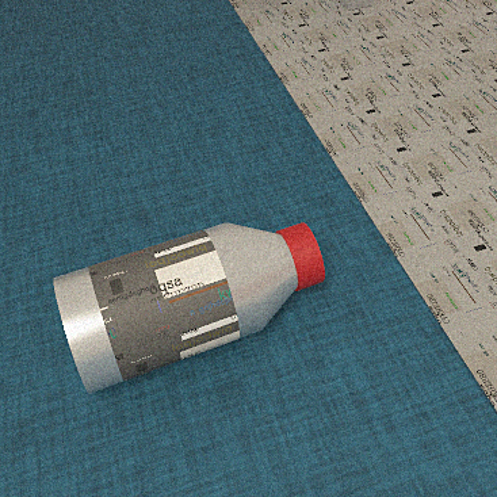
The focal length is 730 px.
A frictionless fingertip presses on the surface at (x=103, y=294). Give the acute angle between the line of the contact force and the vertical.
approx. 19 degrees
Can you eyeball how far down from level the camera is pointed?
approx. 42 degrees
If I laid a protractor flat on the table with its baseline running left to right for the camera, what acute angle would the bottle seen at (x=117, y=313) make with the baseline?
approx. 20 degrees
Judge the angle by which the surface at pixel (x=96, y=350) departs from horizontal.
approx. 65 degrees
